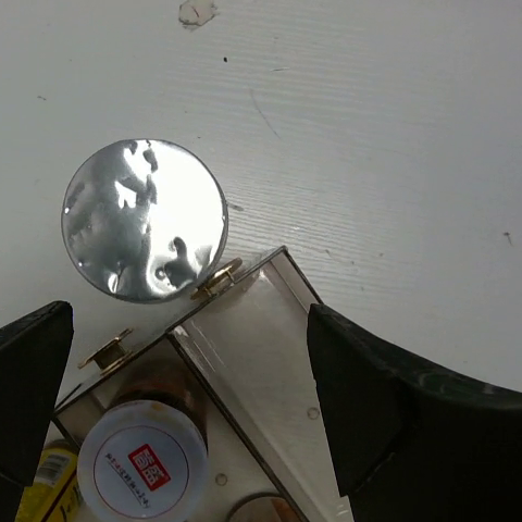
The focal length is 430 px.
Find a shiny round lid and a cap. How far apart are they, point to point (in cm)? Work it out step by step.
Shiny round lid: at (144, 212), depth ≈ 14.6 cm
Cap: at (141, 459), depth ≈ 19.6 cm
Gap across the image ≈ 10.8 cm
Depth gap = 19.6 - 14.6 = 5.0 cm
Distance = sqrt(gap across the image^2 + depth gap^2) = sqrt(10.8^2 + 5.0^2) = 11.9 cm
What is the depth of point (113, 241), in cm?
14.6
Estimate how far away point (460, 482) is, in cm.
6.3
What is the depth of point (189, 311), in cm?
28.1
